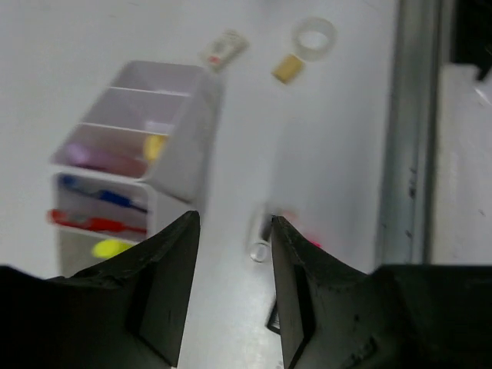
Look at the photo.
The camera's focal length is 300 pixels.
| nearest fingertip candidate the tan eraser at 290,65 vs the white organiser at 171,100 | The white organiser |
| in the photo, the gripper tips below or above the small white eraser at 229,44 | Below |
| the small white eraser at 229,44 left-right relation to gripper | Left |
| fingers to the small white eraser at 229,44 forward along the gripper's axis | 0.309 metres |
